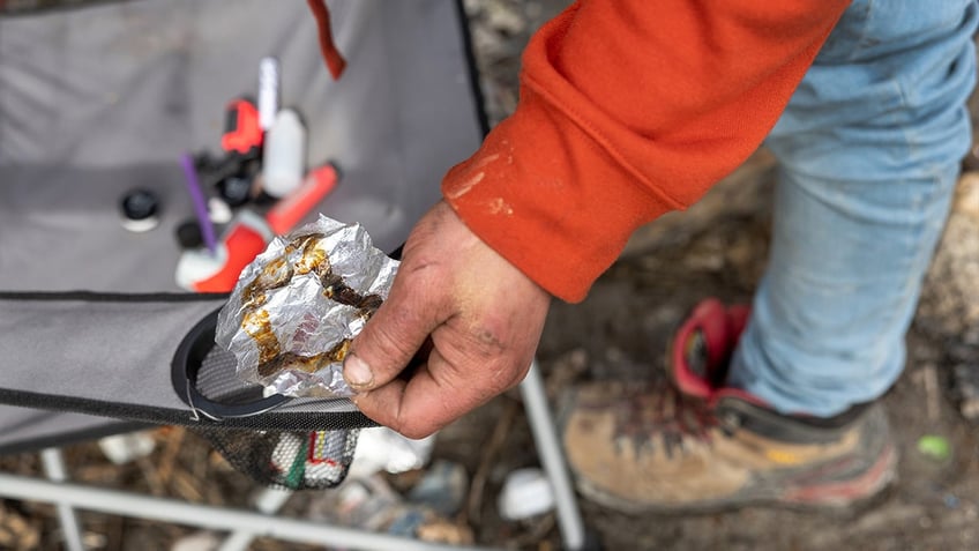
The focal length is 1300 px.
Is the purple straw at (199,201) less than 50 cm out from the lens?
no
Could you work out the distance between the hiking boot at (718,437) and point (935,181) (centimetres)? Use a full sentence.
A straight line from the hiking boot at (718,437) to point (935,181) would be 32.4 cm long.
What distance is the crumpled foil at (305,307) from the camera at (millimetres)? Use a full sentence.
The crumpled foil at (305,307) is at a depth of 807 mm.
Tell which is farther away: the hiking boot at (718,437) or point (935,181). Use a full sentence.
In this photo, of the hiking boot at (718,437) and point (935,181), the more distant one is the hiking boot at (718,437).
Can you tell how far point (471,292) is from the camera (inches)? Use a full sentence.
Measured from the camera, point (471,292) is 30.0 in away.
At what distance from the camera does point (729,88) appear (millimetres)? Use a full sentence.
Relative to the camera, point (729,88) sits at a depth of 750 mm.
